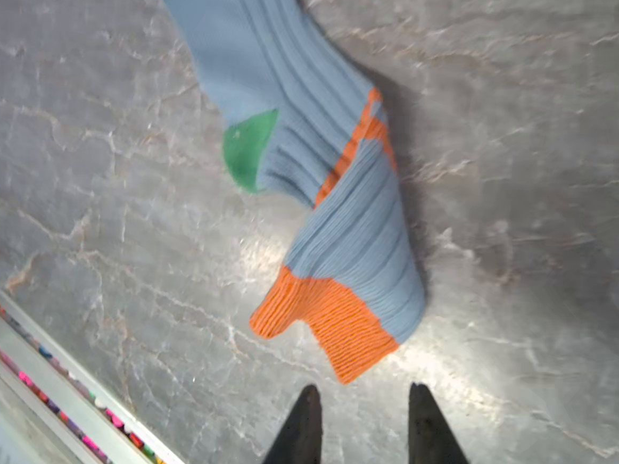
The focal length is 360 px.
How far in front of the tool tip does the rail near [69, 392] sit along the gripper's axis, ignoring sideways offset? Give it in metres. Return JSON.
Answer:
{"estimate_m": 0.111}
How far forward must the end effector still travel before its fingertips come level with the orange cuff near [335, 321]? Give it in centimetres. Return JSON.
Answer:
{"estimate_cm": 7.2}
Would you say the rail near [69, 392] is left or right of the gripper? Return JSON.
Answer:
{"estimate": "left"}
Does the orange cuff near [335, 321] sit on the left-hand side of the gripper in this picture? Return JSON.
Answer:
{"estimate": true}
